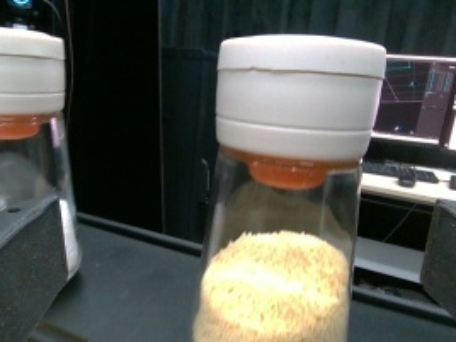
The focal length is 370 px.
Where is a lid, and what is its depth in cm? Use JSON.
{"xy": [300, 94], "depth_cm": 10.4}
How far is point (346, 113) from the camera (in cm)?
10.7
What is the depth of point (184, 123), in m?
1.51
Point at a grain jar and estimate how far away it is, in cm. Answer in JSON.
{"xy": [278, 259], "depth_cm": 12.0}
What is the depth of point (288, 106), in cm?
10.6
